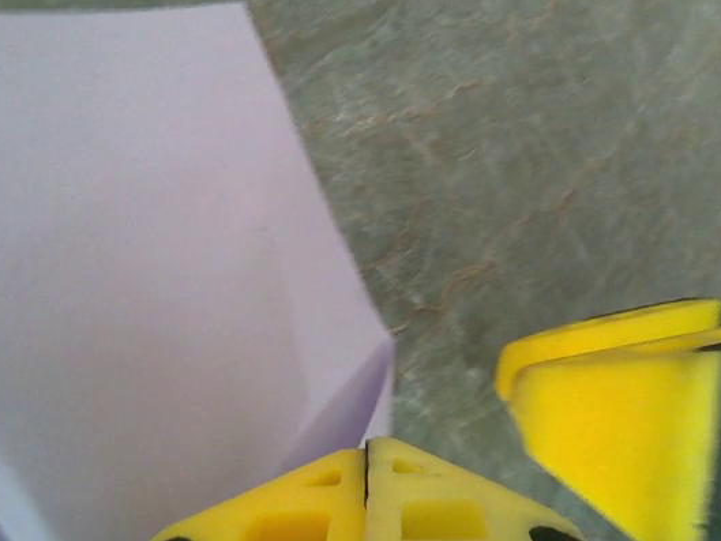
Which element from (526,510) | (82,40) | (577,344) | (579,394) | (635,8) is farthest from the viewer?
(635,8)

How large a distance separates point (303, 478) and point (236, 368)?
54mm

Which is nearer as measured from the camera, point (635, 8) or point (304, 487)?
point (304, 487)

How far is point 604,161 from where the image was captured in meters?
0.23

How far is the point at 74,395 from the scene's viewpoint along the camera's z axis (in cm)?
10.7

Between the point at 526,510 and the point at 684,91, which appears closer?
the point at 526,510

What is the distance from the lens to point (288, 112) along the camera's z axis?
0.14 m

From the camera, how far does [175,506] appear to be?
4.52 inches

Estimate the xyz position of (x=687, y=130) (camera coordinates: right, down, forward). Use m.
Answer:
(0.175, -0.075, 0.282)

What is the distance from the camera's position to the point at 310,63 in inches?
5.89

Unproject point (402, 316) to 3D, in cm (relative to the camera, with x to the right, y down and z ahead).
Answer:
(1.2, 1.4, 15.6)

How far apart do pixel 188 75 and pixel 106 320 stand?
0.06 m

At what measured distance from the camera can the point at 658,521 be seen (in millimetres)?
82

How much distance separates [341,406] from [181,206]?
0.06 m

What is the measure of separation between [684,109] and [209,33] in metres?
0.26

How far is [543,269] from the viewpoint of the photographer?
196 millimetres

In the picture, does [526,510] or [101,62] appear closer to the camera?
[526,510]

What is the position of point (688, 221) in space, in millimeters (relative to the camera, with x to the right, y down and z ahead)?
(167, -25, 268)

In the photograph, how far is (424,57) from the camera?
0.18 meters

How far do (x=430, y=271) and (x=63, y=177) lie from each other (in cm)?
10.0

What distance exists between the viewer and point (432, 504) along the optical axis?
0.233ft

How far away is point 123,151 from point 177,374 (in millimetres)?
50

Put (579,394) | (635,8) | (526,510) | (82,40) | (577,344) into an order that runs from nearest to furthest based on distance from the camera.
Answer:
(526,510), (579,394), (82,40), (577,344), (635,8)
